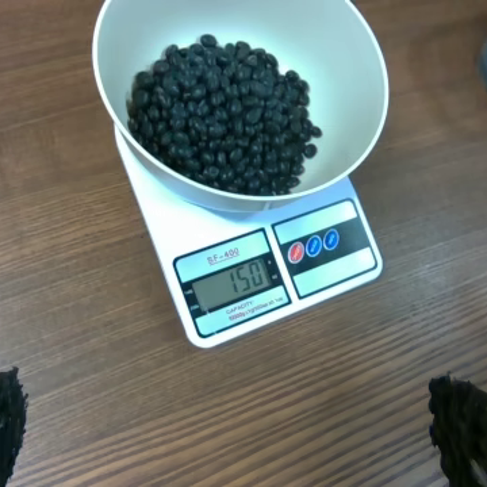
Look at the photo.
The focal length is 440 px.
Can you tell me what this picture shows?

A white bowl of small black beans sits on a white digital kitchen scale on a brown wood-grain surface, with dark gripper tips at the lower edges.

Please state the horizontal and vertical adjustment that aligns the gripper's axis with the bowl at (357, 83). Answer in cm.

Right by 7.7 centimetres, up by 4.2 centimetres.

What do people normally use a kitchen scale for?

It is normally used to weigh food and ingredients.

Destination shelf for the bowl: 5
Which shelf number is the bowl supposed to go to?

The bowl is supposed to go to shelf 5.

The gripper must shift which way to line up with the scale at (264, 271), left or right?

Right.

